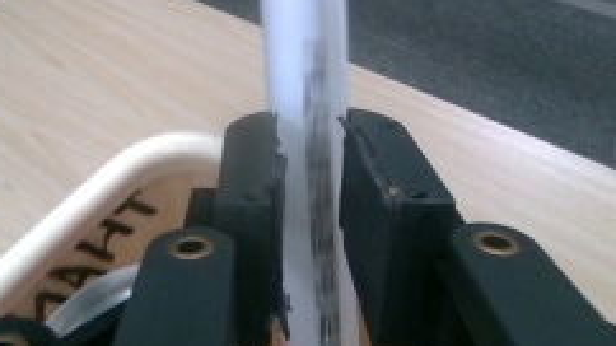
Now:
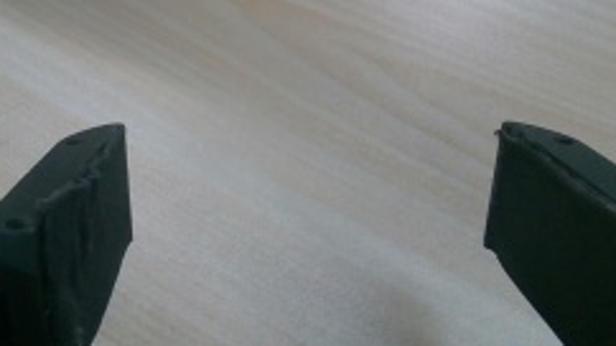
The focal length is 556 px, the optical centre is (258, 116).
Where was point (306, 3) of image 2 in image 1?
out of view
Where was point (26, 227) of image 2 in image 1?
on the gripper
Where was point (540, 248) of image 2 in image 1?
on the gripper
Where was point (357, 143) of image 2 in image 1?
out of view
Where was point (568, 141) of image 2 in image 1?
on the gripper
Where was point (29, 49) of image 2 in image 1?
out of view
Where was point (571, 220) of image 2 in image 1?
on the gripper
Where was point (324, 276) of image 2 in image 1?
out of view
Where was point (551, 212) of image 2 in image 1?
on the gripper
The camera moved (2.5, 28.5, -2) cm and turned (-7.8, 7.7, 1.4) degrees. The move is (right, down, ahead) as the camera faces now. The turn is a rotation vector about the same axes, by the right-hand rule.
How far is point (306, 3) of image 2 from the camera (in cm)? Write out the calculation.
Match in image 1: out of view, so can't triangulate
Depth ≈ 18.3 cm
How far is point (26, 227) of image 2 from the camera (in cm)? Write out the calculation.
Match in image 1: it moves with the camera, so can't triangulate
Depth ≈ 6.5 cm
